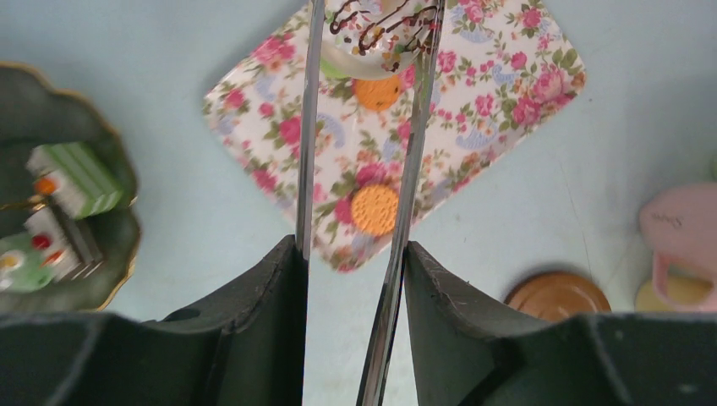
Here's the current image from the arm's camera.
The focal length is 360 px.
Q1. Starting at the middle of the photo, does the path to the flowered tray at pixel (511, 72) head towards or away from the right border?
A1. towards

Q2. If the robot shifts sideways to the camera's right, does it go toward or away from the flowered tray at pixel (511, 72)?
A2. toward

